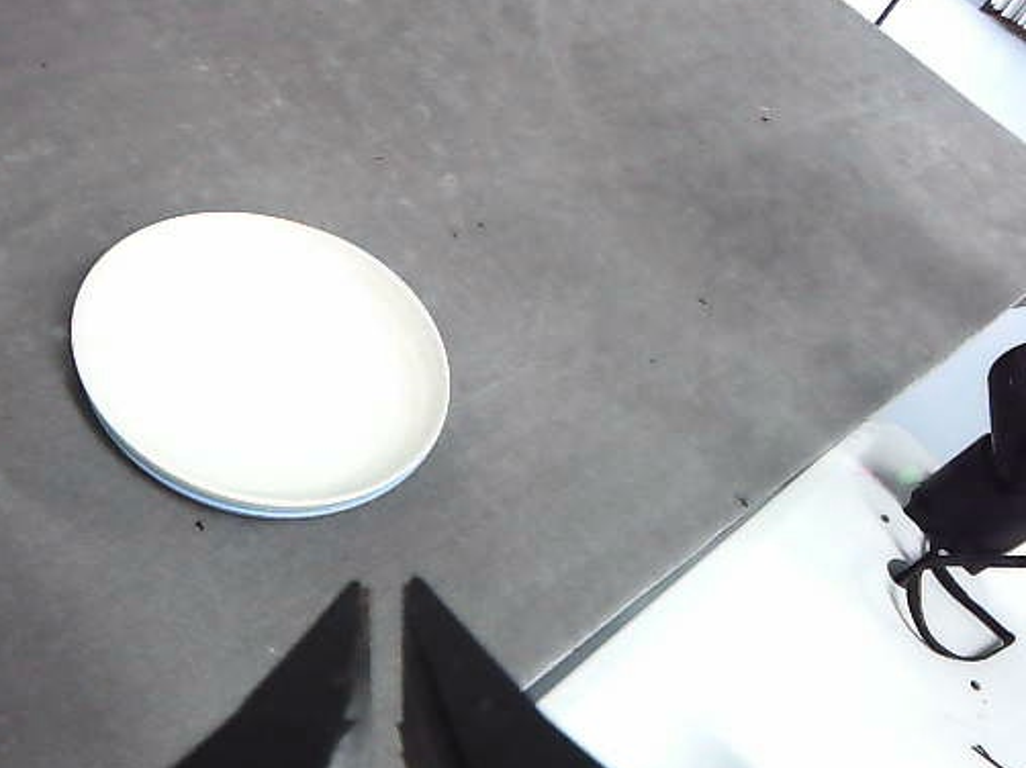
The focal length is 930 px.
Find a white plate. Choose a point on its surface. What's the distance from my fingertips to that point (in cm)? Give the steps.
Where the fingertips would meet: pixel (394, 607), depth ≈ 12.3 cm
White plate: pixel (264, 368), depth ≈ 51.5 cm
Ahead = object depth - fingertip depth = 51.5 - 12.3 = 39.2 cm
Right of the fingertips ≈ -6.9 cm
Down from the fingertips ≈ -3.9 cm
Total distance = sqrt(ahead^2 + right^2 + down^2) = sqrt(39.2^2 + (-6.9)^2 + (-3.9)^2) = 40.0 cm
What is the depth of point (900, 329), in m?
0.695
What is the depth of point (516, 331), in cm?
59.0
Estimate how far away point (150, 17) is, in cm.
68.0
